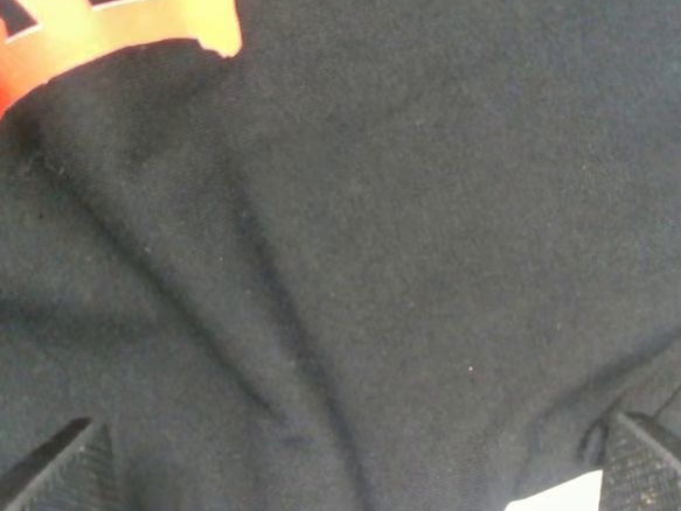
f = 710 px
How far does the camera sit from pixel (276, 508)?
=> 16 cm
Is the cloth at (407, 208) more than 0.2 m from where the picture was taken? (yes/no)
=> no
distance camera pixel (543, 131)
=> 15 cm
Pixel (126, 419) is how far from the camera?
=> 16 cm
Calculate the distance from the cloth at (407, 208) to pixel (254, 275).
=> 4 cm
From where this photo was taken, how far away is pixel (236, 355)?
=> 15 cm
